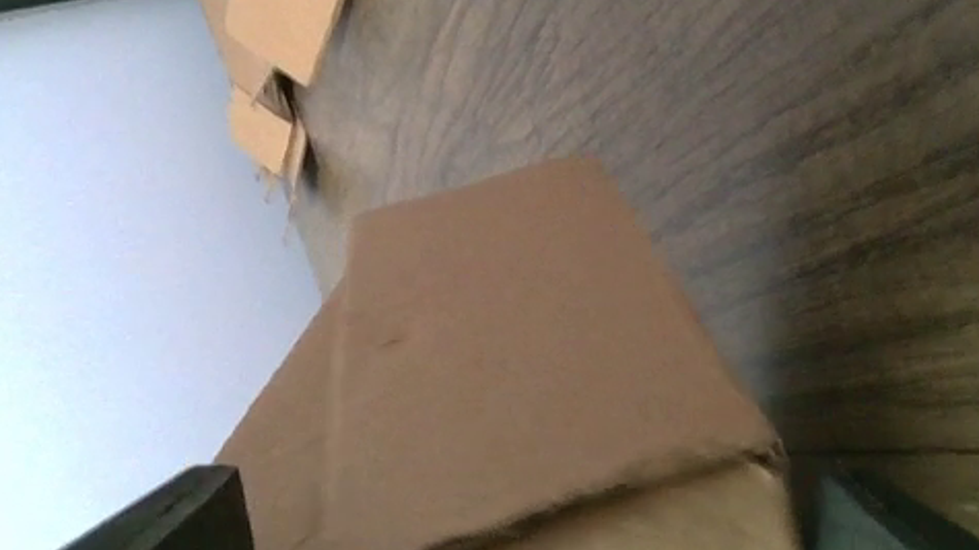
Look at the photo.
[request] My fingers need to get to the box @ <512, 470>. Left or right, up or down, forward or back, by how much each? Roughly is fine.
[reply] 2 millimeters to the left; 2 millimeters up; 5 millimeters forward
